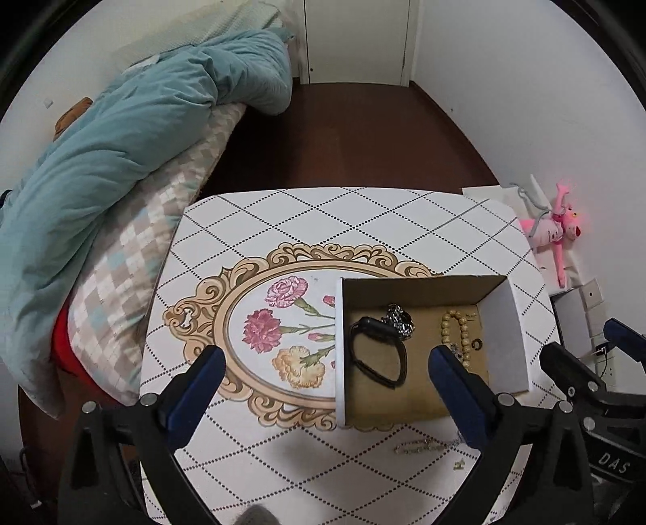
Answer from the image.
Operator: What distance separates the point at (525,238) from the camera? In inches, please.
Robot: about 12.1 in
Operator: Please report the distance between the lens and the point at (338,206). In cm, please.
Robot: about 33.4 cm
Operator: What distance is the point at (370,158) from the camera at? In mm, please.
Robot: about 1072 mm
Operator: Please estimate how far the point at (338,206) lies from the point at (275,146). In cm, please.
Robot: about 101.9 cm
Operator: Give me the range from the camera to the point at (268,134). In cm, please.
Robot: about 120.0 cm
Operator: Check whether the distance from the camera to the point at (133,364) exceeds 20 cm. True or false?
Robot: true
